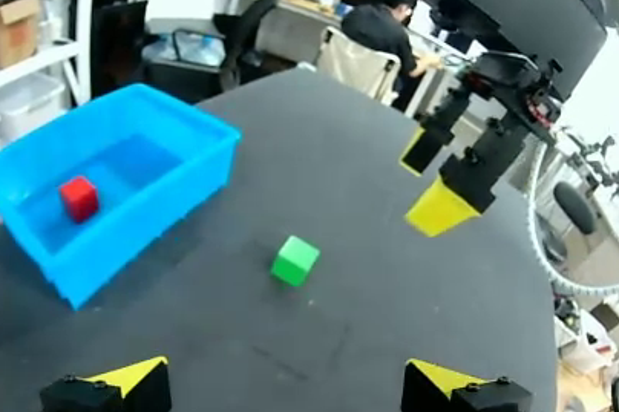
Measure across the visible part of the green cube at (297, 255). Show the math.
True size ≈ 3.9 cm
Edge pixels: (284, 279), (305, 242)
Apparent size = √((305 - 284)² + (279 - 242)²) = 43 px
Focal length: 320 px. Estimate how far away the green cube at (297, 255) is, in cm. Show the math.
Distance from the camera = focal length × true size / apparent size = 320 × 3.9 / 43 = 29.0 cm
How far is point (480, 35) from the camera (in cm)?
12.5
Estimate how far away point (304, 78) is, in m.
0.67
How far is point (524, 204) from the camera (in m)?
0.63
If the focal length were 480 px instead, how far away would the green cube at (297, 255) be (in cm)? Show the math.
Distance from the camera = focal length × true size / apparent size = 480 × 3.9 / 43 = 43.5 cm
